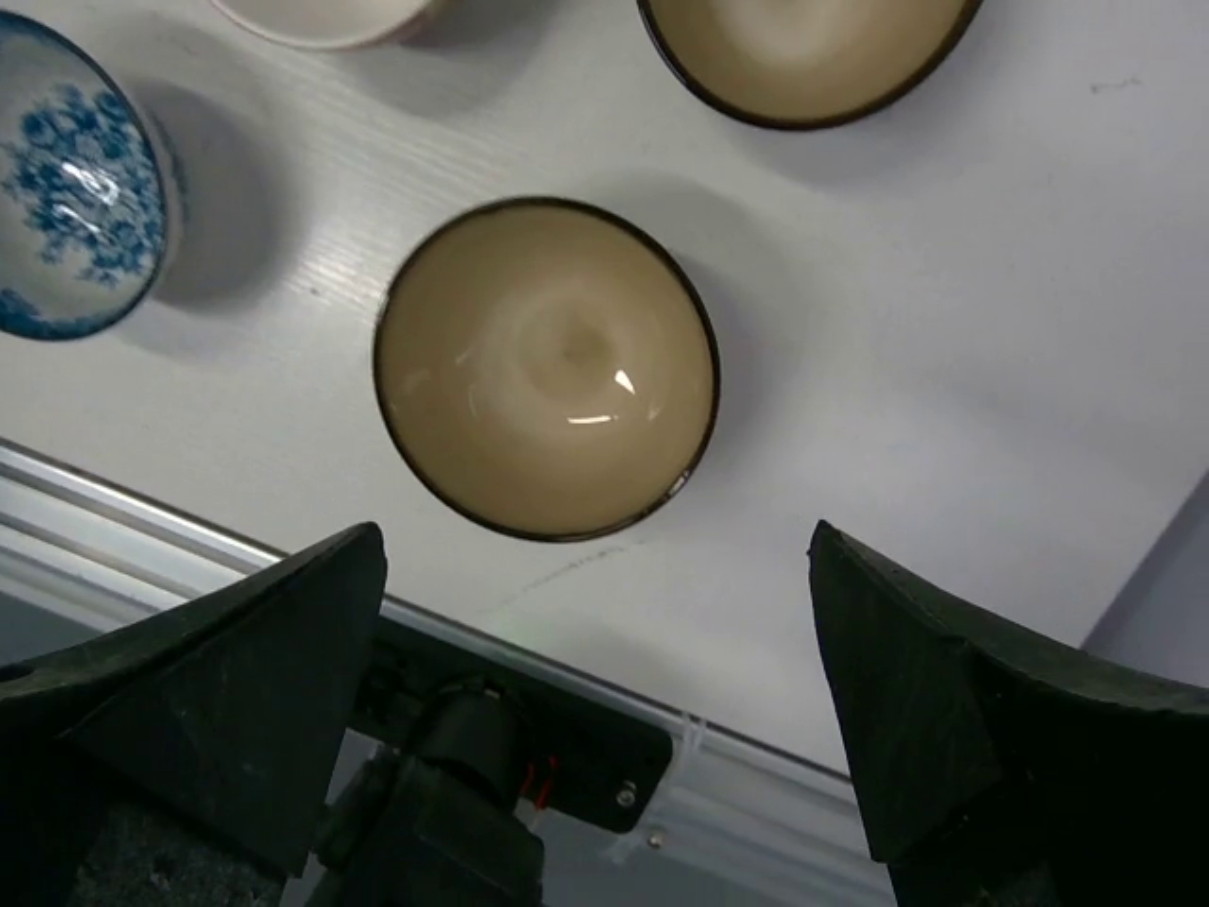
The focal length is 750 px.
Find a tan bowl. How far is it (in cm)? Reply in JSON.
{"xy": [550, 369], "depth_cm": 33.0}
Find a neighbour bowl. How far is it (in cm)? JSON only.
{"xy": [813, 46], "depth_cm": 27.6}
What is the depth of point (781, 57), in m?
0.278
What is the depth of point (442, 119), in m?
0.307
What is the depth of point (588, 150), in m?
0.305
